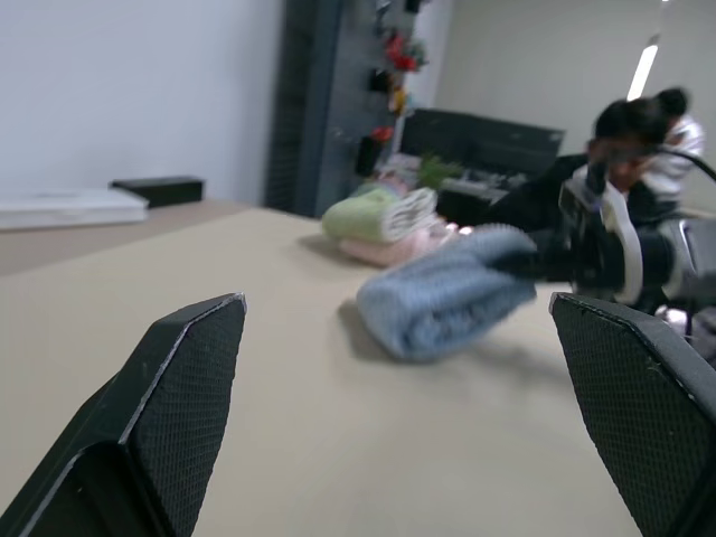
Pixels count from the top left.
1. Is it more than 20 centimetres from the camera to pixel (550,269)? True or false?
true
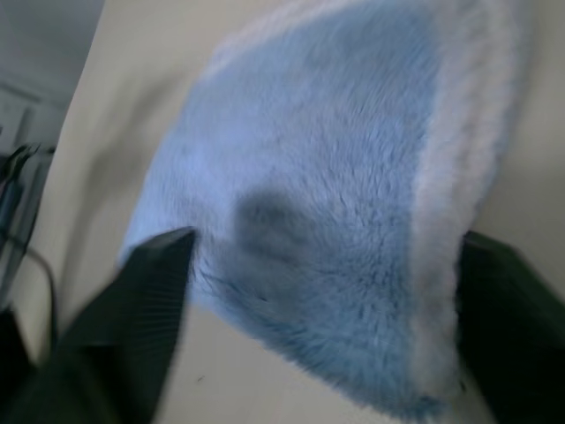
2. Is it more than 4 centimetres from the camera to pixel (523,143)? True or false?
true
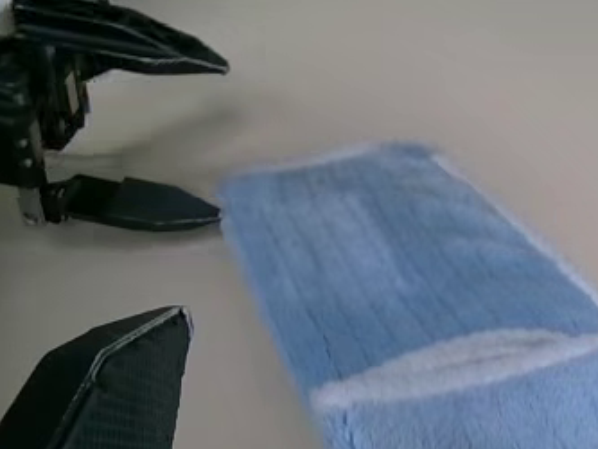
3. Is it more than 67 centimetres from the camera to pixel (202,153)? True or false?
false
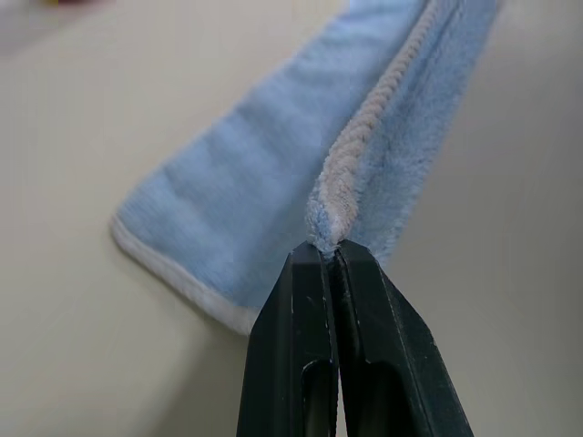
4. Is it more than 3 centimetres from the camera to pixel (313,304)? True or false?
true
